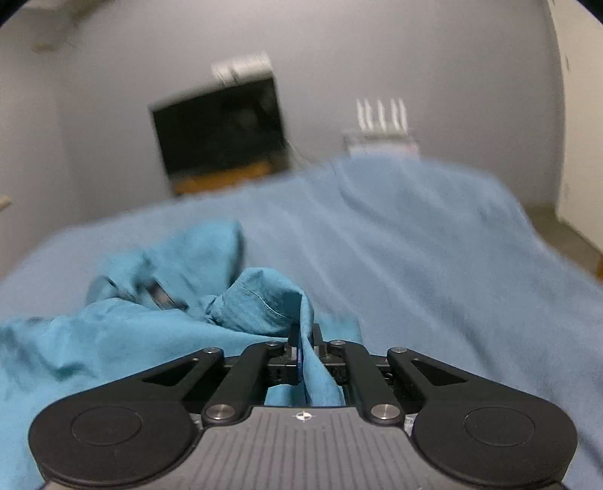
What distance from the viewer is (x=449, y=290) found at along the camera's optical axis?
250 mm

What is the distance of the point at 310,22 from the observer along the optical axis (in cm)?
111.8

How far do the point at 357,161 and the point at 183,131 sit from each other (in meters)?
1.157

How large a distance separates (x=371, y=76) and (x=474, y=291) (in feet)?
4.770

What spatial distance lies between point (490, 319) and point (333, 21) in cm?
160.9

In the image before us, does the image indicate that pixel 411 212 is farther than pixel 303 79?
No

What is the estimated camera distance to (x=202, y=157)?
1.400 metres

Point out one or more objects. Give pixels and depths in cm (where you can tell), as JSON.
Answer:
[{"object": "white router", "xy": [381, 128], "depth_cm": 138.1}, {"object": "garment", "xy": [124, 328]}, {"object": "bed cover", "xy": [433, 264], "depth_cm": 28.5}, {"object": "stitched hem", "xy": [264, 298]}]

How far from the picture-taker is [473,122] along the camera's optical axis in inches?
52.81

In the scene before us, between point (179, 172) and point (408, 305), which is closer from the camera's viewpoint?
point (408, 305)

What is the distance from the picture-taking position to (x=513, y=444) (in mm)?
36

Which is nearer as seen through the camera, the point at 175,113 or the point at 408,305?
the point at 408,305

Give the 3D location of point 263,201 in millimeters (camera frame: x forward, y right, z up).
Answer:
(588, -105, 124)

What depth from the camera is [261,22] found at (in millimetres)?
1114

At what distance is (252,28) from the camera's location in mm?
1132

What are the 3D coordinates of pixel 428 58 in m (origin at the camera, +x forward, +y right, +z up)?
(1.183, 0.649, 1.125)

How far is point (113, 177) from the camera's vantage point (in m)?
1.512

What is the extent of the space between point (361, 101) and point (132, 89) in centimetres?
140.3
